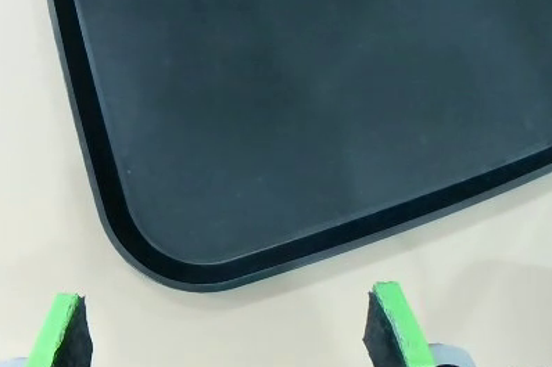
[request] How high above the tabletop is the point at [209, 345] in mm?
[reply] 0 mm
